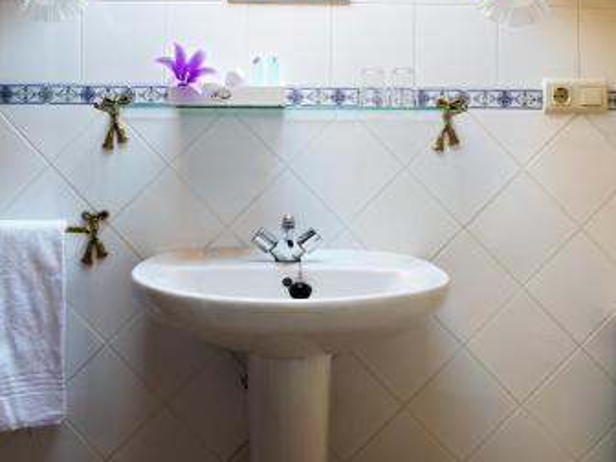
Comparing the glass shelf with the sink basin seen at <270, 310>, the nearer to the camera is the sink basin.
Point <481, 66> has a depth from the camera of 1.58 metres.
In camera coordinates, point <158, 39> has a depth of 1.58 metres.
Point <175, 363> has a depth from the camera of 1.55 metres.
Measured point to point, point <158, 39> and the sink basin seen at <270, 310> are 0.79 metres apart.
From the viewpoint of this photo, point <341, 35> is 1.58 metres away.
